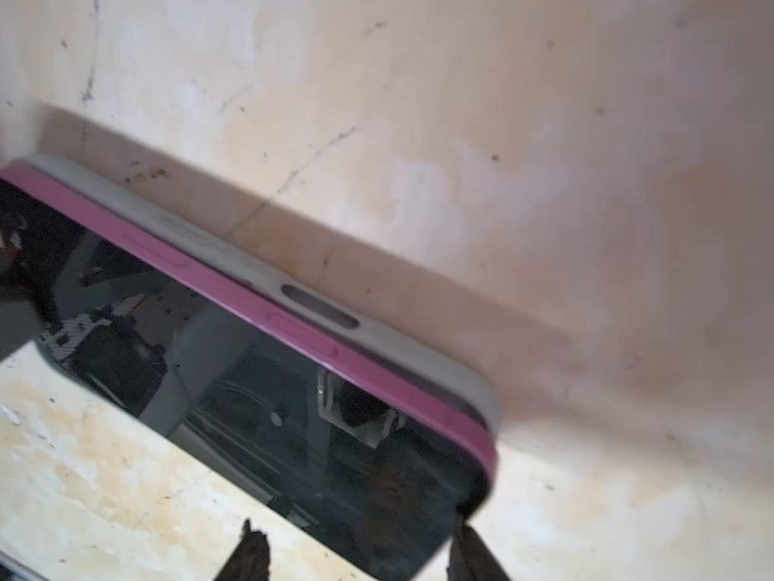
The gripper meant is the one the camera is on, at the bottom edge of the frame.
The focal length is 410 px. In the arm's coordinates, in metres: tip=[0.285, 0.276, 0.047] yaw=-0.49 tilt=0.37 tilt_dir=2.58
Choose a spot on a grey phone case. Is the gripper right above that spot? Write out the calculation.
Grey phone case: pixel (398, 344)
Going straight down, the gripper lands at: (373, 513)
Offset right in the image ≈ 0.002 m
Offset up in the image ≈ 0.039 m
Image right, in the arm's axes = (cos(yaw), sin(yaw)) = (cos(-0.49), sin(-0.49)) = (0.882, -0.471)
Image up, in the arm's axes = (-sin(yaw), cos(yaw)) = (0.471, 0.882)
Move = offset right × image right + offset up × image up = 0.002 × (0.882, -0.471) + 0.039 × (0.471, 0.882) = (0.020, 0.033) m
New position = tip + move = (0.285, 0.276) + (0.020, 0.033) = (0.305, 0.309) m
Length of the move = √(0.020² + 0.033²) = 0.039 m
Lined up (within 0.02 m)? 0.039 ≥ 0.02, so no
